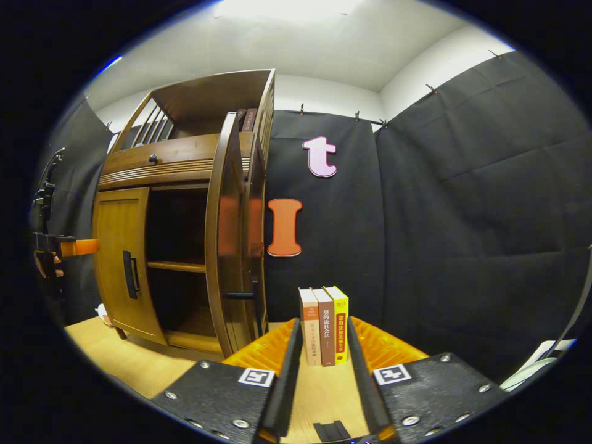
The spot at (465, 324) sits 43cm from the camera.
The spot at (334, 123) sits 112cm from the camera.
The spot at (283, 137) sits 104cm from the camera.
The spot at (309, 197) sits 101cm from the camera.
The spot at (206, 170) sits 42cm from the camera.
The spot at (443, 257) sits 63cm from the camera.
